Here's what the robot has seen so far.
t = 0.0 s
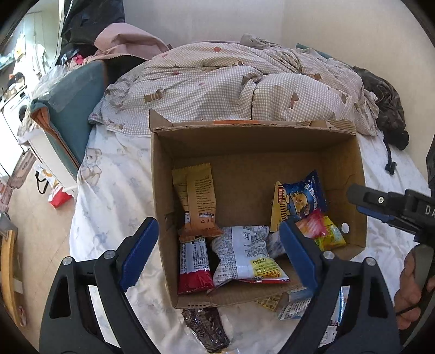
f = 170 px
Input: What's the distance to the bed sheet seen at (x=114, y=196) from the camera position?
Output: ~291 millimetres
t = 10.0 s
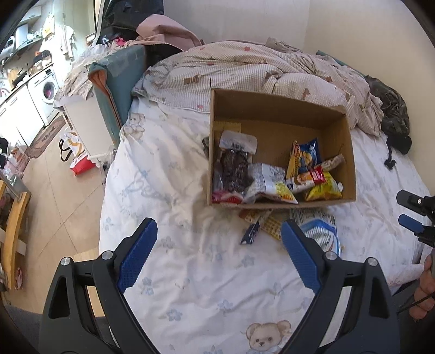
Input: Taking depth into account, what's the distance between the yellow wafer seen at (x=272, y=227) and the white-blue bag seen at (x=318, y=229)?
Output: ~84 millimetres
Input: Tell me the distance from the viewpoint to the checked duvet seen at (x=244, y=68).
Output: ~535 millimetres
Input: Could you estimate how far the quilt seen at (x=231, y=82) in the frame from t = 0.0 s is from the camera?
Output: ~415 millimetres
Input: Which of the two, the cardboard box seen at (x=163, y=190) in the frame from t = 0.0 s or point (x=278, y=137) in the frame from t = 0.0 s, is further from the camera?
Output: Point (x=278, y=137) in the frame from t = 0.0 s
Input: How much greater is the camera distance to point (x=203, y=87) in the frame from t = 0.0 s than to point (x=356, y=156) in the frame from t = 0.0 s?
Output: ~235 millimetres
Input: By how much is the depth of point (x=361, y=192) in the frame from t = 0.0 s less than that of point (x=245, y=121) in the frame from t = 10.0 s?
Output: 234 millimetres
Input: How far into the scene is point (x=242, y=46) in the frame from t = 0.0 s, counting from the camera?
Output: ~506 millimetres
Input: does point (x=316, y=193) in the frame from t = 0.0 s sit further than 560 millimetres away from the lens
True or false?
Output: False
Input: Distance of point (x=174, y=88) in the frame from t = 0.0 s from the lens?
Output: ~458 millimetres
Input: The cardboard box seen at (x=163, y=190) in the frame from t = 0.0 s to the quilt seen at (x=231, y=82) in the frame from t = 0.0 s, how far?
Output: ~379 millimetres
